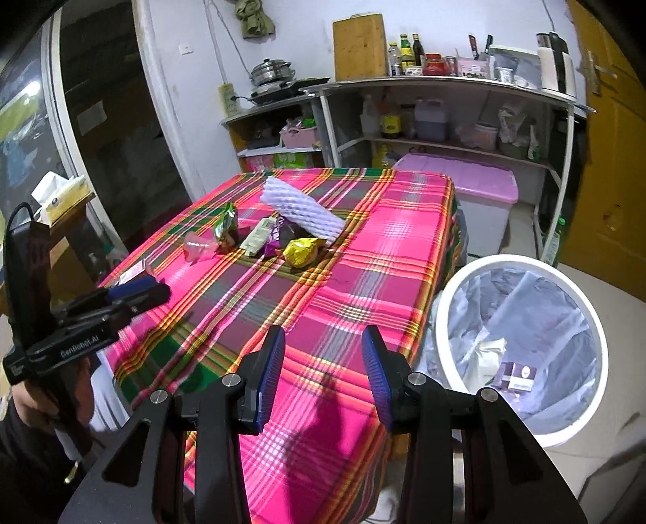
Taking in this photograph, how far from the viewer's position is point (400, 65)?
34.78 inches

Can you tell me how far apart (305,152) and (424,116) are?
636 millimetres

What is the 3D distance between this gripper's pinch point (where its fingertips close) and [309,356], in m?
0.08

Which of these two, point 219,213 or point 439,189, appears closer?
point 439,189

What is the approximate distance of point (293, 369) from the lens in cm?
19.2

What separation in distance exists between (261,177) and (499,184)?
84.7cm

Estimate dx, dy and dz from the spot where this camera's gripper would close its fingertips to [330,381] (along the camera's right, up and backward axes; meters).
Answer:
(0.005, -0.049, -0.049)

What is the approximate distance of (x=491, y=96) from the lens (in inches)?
29.75

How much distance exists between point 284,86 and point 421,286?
3.946 ft

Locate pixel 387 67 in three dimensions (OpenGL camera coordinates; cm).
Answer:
(34.3, 105.6, -93.1)

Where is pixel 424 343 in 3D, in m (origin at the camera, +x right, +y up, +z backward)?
(0.100, -0.070, -0.220)

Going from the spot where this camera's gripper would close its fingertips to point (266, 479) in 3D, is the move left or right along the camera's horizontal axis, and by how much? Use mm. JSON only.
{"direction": "left", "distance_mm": 39}

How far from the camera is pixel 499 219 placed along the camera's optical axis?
2.400 ft

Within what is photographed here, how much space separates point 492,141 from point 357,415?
1206 mm

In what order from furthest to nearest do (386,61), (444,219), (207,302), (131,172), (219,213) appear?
(131,172), (386,61), (219,213), (444,219), (207,302)

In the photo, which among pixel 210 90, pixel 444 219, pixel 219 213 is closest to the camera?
pixel 444 219

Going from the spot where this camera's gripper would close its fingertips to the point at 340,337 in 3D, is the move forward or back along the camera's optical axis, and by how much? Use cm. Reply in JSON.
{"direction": "forward", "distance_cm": 7.9}

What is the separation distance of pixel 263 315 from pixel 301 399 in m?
0.10

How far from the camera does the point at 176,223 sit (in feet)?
1.67

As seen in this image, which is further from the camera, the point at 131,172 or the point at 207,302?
the point at 131,172

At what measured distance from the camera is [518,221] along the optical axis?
1.02m

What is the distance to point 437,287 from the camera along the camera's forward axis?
0.830 feet

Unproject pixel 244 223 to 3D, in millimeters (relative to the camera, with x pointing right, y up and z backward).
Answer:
(-134, 82, -413)

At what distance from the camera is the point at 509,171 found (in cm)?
80.3

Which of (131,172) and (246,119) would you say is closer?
(246,119)

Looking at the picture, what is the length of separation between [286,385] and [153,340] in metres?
0.19

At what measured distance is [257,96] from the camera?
1.04m
